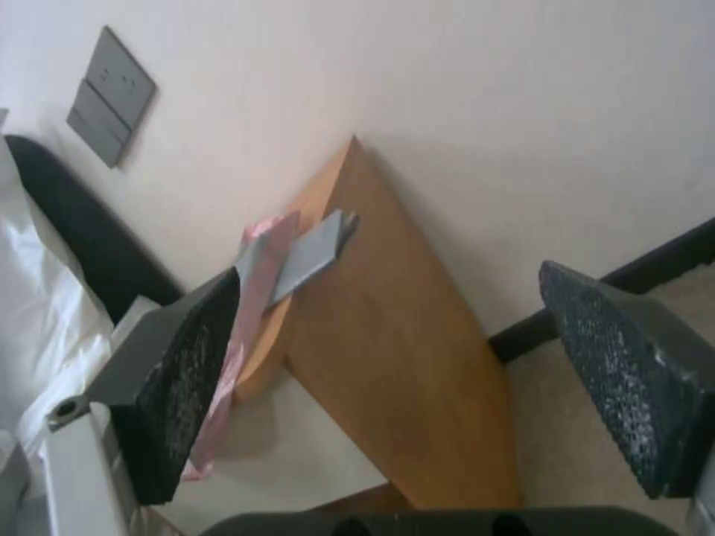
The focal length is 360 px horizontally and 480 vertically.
Query: Find the distance between the garbage bag at column 258, row 275 and the table at column 388, row 298. Answer in a sentence.
Result: A string stretched from the garbage bag at column 258, row 275 to the table at column 388, row 298 would measure 17.6 cm.
Query: which is deeper the table at column 388, row 298 or the garbage bag at column 258, row 275
Answer in a sentence.
Result: In this photo, of the table at column 388, row 298 and the garbage bag at column 258, row 275, the more distant one is the table.
Query: What's the distance to pixel column 543, row 176 from the camera position? Answer in a sentence.
Result: As far as I can tell, pixel column 543, row 176 is 52.7 cm from the camera.
